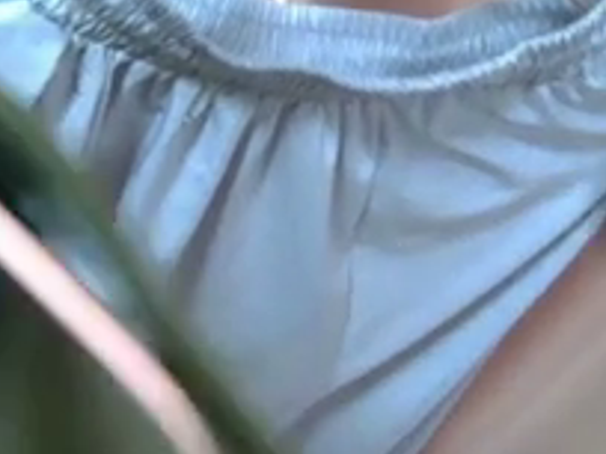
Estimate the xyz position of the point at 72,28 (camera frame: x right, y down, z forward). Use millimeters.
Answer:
(-102, -87, 418)

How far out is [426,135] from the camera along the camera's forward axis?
0.463 metres

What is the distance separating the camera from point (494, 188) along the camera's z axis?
1.609 feet

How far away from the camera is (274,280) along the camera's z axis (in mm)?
506

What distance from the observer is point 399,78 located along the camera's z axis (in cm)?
43.9

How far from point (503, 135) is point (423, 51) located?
6.3 centimetres

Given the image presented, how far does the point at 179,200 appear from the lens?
1.522 feet

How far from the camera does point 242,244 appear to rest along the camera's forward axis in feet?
1.604

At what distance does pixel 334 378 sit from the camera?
0.572 m

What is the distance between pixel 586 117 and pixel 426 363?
0.181m

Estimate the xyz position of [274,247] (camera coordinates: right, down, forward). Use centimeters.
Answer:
(-1.5, 1.1, 49.4)

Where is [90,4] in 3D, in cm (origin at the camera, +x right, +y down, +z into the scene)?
(-9.2, -9.6, 41.2)

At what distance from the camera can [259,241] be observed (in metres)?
0.490

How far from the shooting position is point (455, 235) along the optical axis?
508 mm
